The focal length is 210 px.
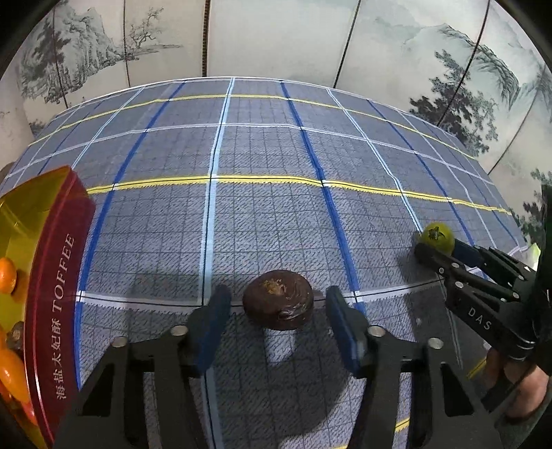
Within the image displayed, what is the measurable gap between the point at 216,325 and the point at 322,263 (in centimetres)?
9.0

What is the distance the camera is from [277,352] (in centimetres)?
11.2

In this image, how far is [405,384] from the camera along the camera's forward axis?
0.335 feet

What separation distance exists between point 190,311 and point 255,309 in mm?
46

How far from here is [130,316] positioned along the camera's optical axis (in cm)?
10.7

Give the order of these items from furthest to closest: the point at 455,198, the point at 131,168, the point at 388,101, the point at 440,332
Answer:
the point at 388,101, the point at 455,198, the point at 131,168, the point at 440,332

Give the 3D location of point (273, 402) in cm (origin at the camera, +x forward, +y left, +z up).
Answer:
(9.4, 0.2, -9.8)

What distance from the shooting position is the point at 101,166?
17.4 cm

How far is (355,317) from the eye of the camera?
84 millimetres

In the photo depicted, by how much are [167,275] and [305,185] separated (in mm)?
139

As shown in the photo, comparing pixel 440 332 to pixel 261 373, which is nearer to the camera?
pixel 261 373

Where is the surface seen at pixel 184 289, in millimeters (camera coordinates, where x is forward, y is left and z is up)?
(125, 60, -36)

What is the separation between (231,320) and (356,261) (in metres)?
0.100

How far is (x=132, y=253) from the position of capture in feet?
0.429

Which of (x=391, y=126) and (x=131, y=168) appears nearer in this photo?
(x=131, y=168)

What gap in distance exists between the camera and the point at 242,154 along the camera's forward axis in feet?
0.673

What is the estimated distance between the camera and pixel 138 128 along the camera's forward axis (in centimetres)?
22.0
